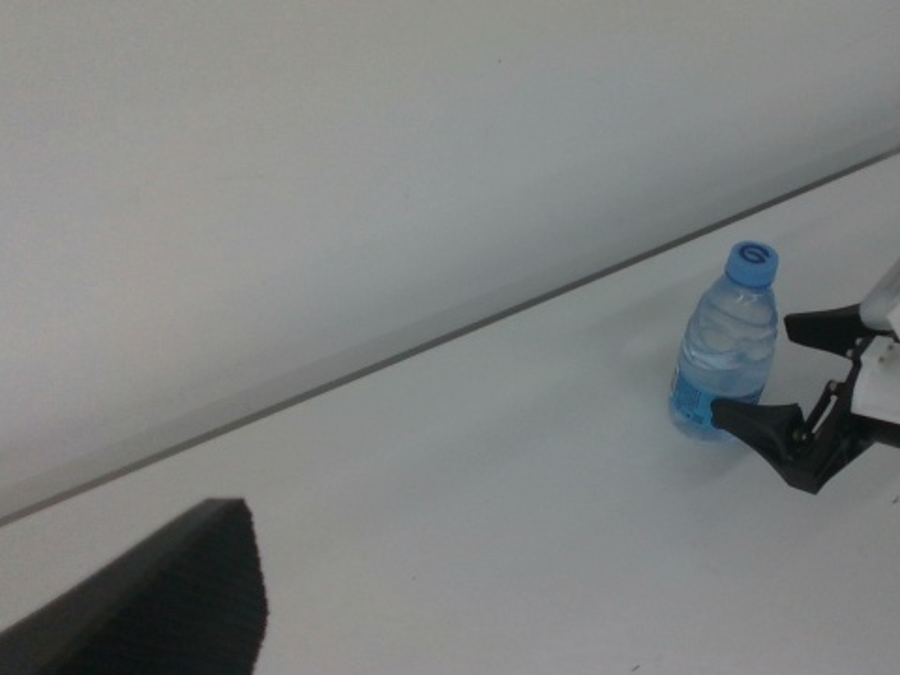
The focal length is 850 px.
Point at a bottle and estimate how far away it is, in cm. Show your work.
Pixel: (728, 347)
Endpoints: (686, 331), (772, 351)
Size in the image = √((772 − 686)² + (351 − 331)²) = 88 px
Real size ≈ 5.9 cm
Depth = focal length × real size ÷ size in the image = 850 × 5.9 ÷ 88 = 57.0 cm
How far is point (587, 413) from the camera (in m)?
0.653
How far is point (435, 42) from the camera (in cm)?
57.6
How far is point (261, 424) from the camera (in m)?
0.626
